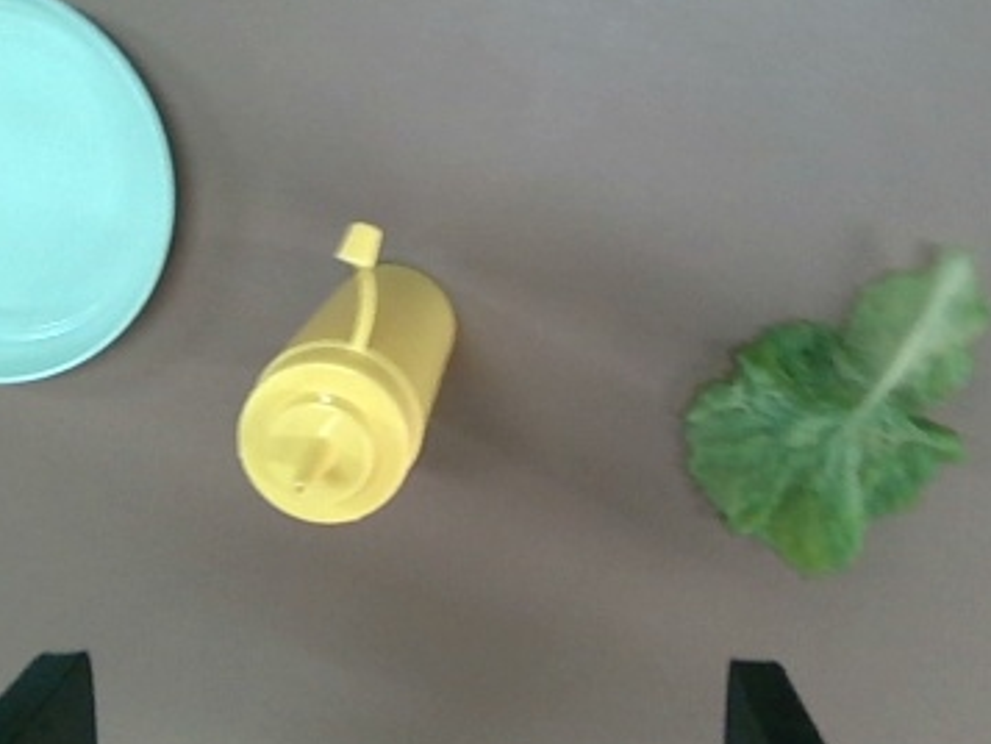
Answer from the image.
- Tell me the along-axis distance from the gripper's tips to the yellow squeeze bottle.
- About 20.2 centimeters along the axis.
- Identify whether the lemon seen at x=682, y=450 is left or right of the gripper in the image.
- No lemon in view, so I can't say.
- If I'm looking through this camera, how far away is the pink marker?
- This photo doesn't show any pink marker.
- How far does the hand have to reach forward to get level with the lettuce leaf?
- The lettuce leaf: 34.2 centimeters.
